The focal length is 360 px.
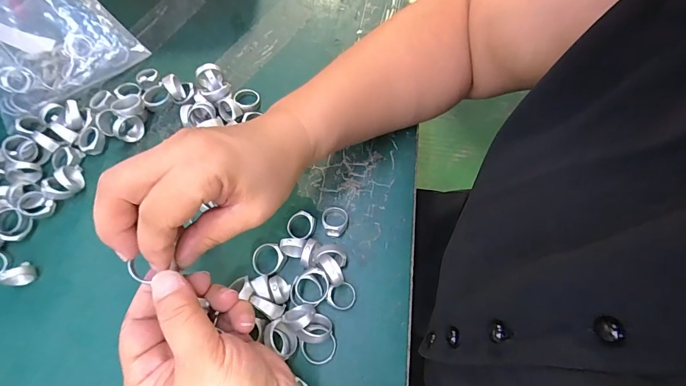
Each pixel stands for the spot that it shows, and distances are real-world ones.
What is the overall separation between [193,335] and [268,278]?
9.1 centimetres

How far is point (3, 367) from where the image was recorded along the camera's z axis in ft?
0.90

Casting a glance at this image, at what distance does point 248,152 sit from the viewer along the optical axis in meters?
0.20

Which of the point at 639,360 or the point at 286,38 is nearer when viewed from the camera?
the point at 639,360

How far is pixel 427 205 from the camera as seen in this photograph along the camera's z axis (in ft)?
1.49

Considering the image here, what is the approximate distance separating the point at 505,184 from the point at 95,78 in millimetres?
376

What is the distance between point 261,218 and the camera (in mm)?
217

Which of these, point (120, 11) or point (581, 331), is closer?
point (581, 331)

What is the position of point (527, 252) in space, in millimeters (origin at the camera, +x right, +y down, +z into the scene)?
(94, 30, 184)

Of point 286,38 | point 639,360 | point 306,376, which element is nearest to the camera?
point 639,360

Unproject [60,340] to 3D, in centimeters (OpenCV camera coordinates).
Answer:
(-21.6, 11.3, 27.7)

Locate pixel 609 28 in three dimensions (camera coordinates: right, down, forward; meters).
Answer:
(0.127, -0.078, 0.172)

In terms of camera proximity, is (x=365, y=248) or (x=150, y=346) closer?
(x=150, y=346)

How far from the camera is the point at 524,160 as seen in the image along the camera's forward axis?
210 mm

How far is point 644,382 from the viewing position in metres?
0.14

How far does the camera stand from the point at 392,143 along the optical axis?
1.067 feet

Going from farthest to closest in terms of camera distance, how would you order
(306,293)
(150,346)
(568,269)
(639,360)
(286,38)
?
(286,38) > (306,293) > (150,346) > (568,269) > (639,360)

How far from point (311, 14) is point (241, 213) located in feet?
0.86

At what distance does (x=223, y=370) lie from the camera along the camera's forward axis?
17.7 cm

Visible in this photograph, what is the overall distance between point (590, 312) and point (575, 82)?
114 millimetres

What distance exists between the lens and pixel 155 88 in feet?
1.13

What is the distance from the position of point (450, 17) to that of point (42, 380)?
16.13 inches

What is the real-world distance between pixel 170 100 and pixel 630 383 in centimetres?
37.3
